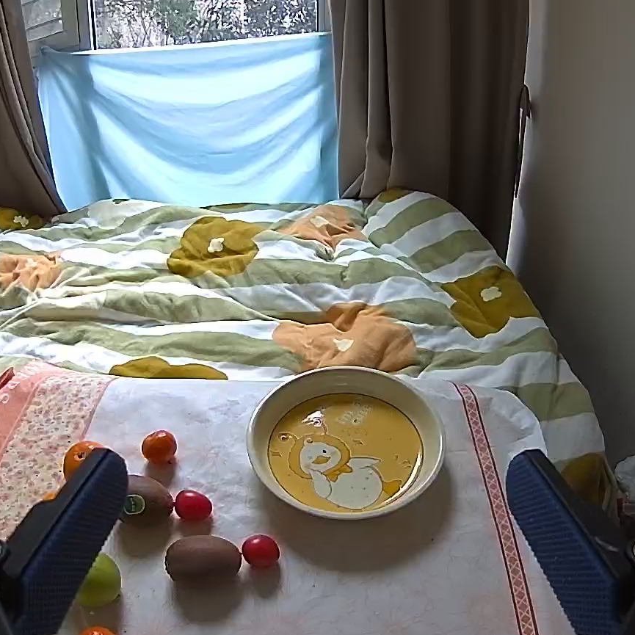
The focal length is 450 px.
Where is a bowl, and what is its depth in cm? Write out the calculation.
Location: (429, 448)
Edge pixels: (247, 443), (443, 443)
Size in the image = 443 - 247 = 196 px
Real size ≈ 19.6 cm
Depth = focal length × real size / size in the image = 450 × 19.6 / 196 = 45.0 cm
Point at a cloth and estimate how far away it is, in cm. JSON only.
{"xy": [337, 617], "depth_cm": 31.5}
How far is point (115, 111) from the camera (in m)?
1.436
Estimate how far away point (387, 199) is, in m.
1.307
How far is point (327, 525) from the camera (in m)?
0.391
